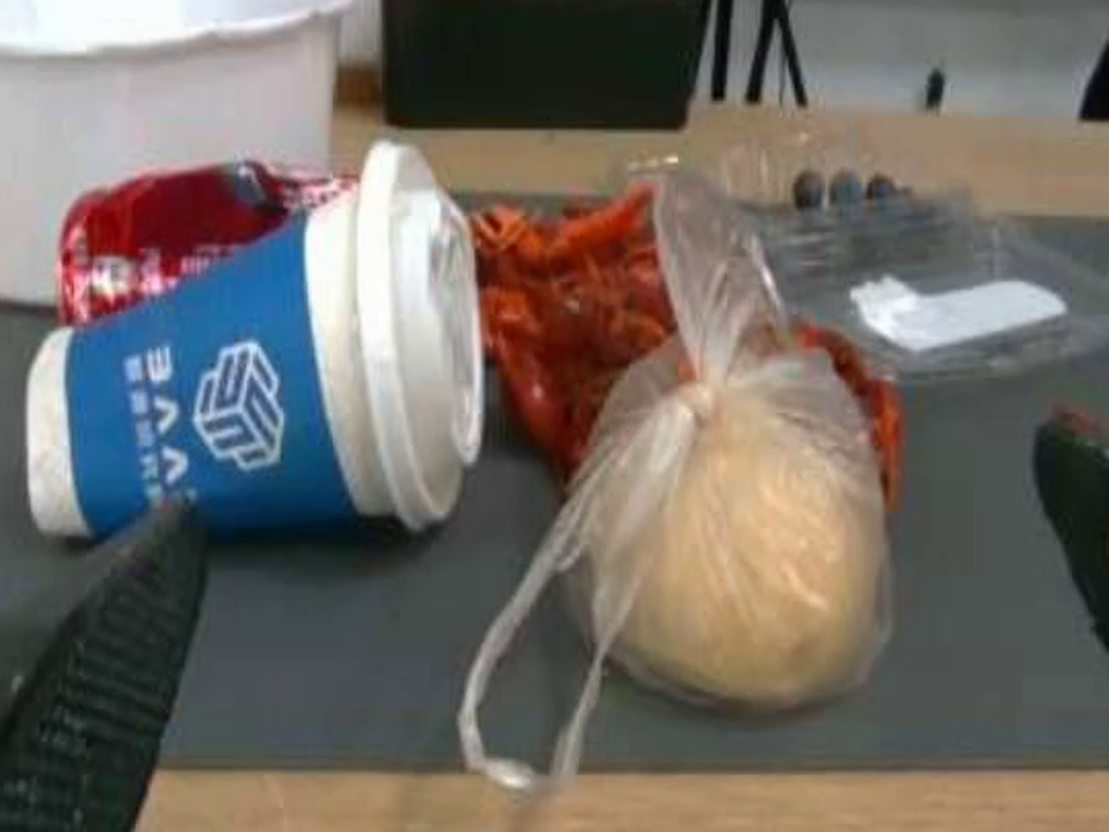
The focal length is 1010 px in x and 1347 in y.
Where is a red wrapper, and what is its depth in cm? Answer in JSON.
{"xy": [142, 235], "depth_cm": 35.8}
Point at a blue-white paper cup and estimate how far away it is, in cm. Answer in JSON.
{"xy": [300, 389], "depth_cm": 27.6}
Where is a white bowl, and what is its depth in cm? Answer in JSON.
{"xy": [40, 85], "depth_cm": 38.4}
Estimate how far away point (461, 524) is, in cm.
32.2
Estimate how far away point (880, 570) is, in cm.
27.0
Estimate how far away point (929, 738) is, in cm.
25.7
